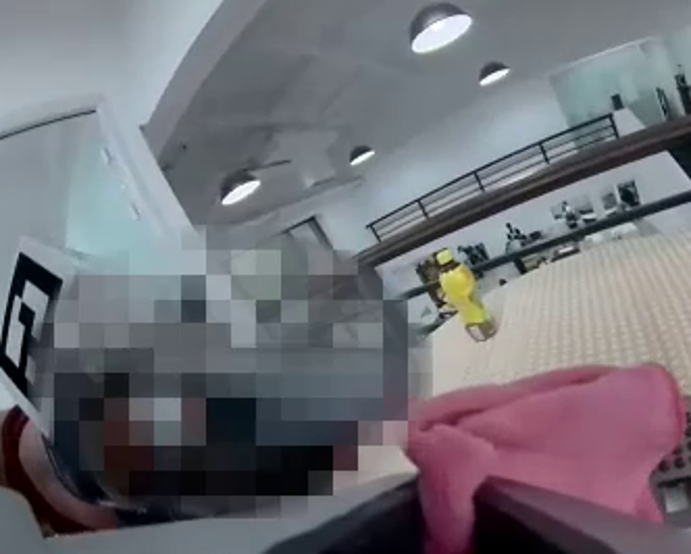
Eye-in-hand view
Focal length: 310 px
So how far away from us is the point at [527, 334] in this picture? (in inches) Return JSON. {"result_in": 18.1}
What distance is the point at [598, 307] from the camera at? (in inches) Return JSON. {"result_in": 15.3}
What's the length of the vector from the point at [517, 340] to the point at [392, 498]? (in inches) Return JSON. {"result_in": 18.7}
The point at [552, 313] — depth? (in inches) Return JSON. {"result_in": 18.1}
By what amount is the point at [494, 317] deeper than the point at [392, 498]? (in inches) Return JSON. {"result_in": 19.7}
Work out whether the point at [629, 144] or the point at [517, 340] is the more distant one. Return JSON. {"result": "point at [629, 144]"}
